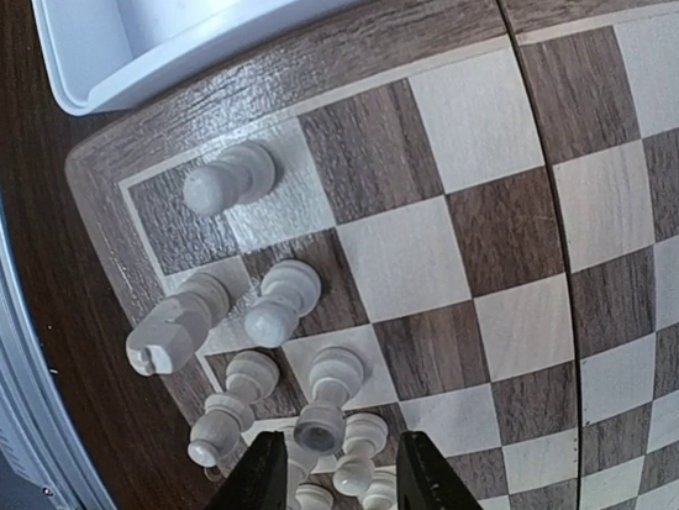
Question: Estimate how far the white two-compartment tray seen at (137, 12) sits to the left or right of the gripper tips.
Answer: Best guess: 7.1 cm to the left.

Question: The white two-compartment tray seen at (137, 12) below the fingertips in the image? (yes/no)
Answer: No.

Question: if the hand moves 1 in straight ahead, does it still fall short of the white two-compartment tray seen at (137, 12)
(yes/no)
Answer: Yes

